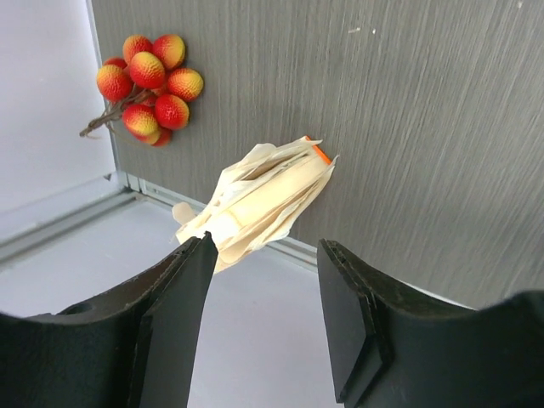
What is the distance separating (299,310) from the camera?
0.428 metres

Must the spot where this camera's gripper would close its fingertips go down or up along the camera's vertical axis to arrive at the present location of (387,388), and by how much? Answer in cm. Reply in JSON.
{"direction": "down", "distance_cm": 2.2}

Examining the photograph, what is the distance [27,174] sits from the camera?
0.473 meters

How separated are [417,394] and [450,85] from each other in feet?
0.914

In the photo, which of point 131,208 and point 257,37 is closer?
point 257,37

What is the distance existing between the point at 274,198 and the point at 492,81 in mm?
200

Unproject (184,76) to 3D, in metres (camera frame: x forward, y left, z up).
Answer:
(0.375, 0.099, 0.145)

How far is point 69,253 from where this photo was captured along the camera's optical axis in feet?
1.574

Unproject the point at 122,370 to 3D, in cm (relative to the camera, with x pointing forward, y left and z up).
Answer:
(6.2, 2.8, -3.1)

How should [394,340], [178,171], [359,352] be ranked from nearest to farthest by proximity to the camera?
[394,340] → [359,352] → [178,171]

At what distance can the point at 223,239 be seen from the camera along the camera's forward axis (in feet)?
1.043

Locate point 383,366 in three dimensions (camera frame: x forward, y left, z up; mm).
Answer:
(71, -24, -35)

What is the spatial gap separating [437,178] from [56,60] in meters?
0.505

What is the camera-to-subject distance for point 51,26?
437 mm

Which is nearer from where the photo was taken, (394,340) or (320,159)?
(394,340)

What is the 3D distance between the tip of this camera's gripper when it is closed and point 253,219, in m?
0.154

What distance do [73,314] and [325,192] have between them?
328 millimetres

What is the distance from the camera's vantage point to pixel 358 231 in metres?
0.377

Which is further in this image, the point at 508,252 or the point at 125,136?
the point at 125,136

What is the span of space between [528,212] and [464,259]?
0.072 m

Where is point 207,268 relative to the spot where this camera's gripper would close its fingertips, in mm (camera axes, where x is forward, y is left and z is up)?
(1, 26, -10)

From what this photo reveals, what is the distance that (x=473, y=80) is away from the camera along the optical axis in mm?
265

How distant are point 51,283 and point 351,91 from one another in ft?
1.420

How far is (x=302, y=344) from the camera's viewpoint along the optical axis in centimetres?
38.4

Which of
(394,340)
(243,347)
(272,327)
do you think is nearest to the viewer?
(394,340)

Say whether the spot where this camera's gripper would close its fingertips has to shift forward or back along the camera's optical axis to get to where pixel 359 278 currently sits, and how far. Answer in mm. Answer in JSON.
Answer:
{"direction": "back", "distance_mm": 52}

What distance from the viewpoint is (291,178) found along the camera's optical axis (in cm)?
32.1
